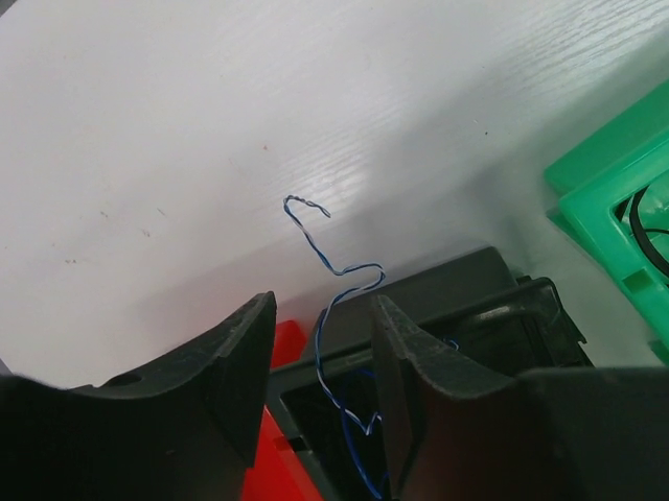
Q1. left/right distance from the fingertips to the green plastic bin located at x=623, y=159
Reply in plain English.
A1. 3.6 inches right.

Q2. If the hand keeps moving straight where it points, how far until the fingertips are level with the green plastic bin? Reply in plain English.
A2. Roughly 0.6 inches ahead of the tips.

